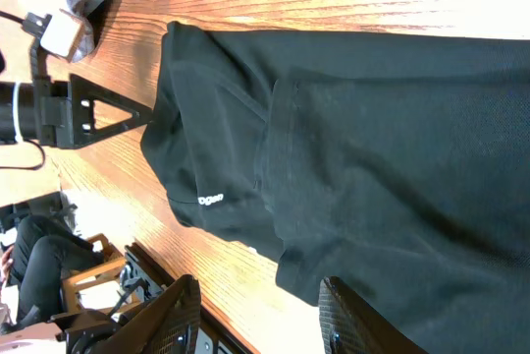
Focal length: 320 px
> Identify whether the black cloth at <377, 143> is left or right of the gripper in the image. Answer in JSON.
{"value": "right"}
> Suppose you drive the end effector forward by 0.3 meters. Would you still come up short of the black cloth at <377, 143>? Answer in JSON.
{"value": false}
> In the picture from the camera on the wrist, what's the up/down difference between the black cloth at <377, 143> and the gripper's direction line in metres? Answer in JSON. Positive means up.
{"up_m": 0.001}
